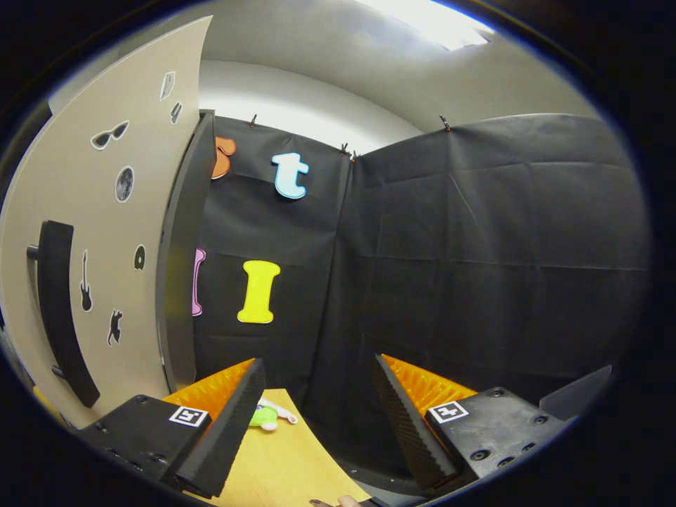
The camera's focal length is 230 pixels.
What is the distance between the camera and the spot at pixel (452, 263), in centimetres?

70.1 centimetres

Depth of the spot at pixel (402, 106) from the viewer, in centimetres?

139.0 centimetres

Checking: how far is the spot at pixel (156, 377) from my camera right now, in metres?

0.255 metres

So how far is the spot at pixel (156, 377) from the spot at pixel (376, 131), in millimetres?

1760 millimetres

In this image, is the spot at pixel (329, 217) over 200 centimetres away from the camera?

no

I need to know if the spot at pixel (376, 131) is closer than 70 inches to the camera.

yes

